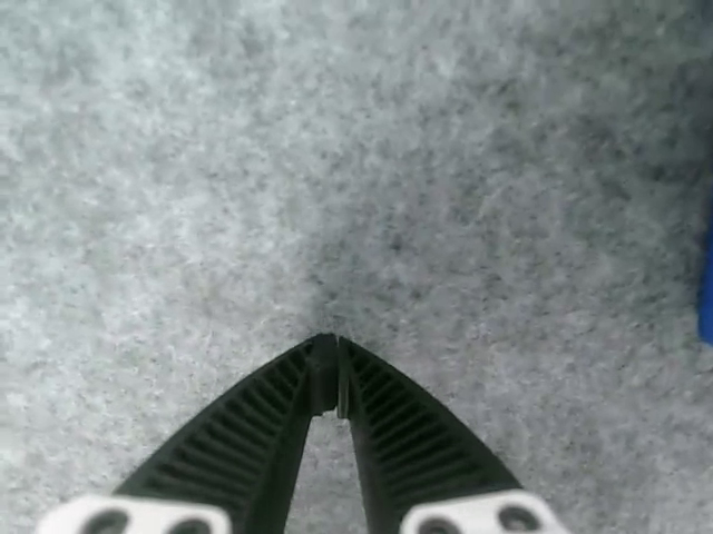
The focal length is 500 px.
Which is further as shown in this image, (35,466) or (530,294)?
(35,466)

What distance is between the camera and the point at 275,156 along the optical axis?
0.104 m

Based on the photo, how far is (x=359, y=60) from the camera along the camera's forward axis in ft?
0.319

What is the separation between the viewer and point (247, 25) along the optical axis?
0.311 ft

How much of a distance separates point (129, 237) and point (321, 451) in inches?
2.83

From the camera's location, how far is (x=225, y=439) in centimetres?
9.0

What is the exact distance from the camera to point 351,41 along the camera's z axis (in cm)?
9.6

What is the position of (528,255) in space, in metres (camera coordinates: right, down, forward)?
(0.036, -0.003, 0.112)

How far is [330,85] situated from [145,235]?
5.2cm

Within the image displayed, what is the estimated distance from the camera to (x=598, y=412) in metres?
0.127

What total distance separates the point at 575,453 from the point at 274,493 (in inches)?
3.29

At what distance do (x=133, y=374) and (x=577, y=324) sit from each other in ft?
0.358

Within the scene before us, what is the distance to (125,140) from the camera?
0.104m

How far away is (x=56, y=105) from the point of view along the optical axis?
0.101m

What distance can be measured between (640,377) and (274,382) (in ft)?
0.289

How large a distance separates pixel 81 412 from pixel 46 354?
0.71 inches

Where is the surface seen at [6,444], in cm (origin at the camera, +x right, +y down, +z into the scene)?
(-9.8, 4.8, 13.6)

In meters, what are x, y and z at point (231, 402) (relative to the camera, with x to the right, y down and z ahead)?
(-0.027, 0.026, 0.098)

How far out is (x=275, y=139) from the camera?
0.338ft

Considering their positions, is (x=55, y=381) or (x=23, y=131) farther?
(x=55, y=381)
